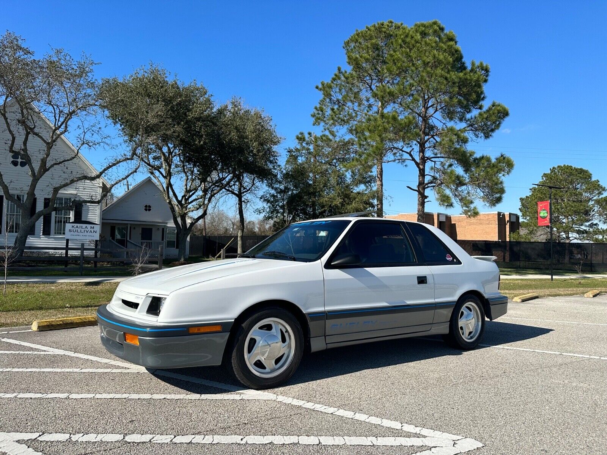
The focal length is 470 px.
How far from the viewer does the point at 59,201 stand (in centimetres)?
2433

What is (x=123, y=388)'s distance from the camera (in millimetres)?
4316

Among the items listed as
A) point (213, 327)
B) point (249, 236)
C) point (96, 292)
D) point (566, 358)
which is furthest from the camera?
point (249, 236)

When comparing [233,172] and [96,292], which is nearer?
[96,292]

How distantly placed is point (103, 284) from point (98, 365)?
30.7 feet

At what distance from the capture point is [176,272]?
4848 mm

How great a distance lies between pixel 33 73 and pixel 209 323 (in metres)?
17.0

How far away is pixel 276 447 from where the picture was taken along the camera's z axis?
10.2ft

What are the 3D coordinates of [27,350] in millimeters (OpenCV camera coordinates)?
(-3366, 1497, 5746)

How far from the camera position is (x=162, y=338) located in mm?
3891

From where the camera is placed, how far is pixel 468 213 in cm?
2483

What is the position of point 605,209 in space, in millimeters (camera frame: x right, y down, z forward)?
(26335, -1537, 41062)

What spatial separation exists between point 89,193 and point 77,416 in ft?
78.4

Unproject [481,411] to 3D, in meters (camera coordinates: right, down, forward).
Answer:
(1.46, 1.50, 3.85)

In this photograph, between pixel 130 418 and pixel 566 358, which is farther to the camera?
pixel 566 358

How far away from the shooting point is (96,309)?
9.05 meters

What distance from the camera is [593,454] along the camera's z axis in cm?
306

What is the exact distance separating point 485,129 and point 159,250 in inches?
719

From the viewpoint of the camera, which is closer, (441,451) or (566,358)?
(441,451)

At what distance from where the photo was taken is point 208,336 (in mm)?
4055

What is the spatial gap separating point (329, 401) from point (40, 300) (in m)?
8.32

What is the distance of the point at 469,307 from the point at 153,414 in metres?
4.15

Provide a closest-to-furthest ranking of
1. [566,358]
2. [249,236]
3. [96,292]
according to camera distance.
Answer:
1. [566,358]
2. [96,292]
3. [249,236]
